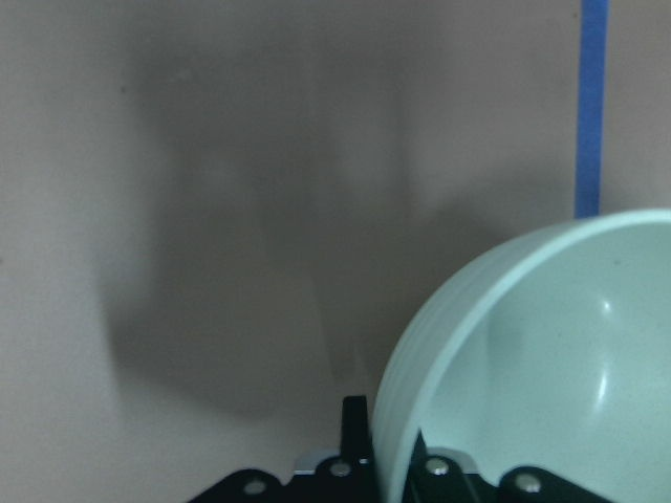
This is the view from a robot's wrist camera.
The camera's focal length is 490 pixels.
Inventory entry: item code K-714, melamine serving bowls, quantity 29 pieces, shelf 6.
Prompt: Estimate the camera's range to the green bowl @ <545, 367>. A rough figure will do. Tell me briefly.
Response: Roughly 17cm from the viewpoint.

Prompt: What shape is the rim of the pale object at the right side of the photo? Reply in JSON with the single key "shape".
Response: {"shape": "round"}

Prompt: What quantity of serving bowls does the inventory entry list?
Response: The entry lists 29 pieces.

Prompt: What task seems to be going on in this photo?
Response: The gripper seems to be picking up or placing a bowl by its rim.

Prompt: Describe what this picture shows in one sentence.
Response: A dark gripper is at the near rim of a pale green bowl above a plain greyish surface with shadows and a blue strip.

Prompt: For this image, determine the depth of the spot at <332, 441>. A rough figure will do. Tell me briefly.
Response: It's roughly 17cm from the lens.

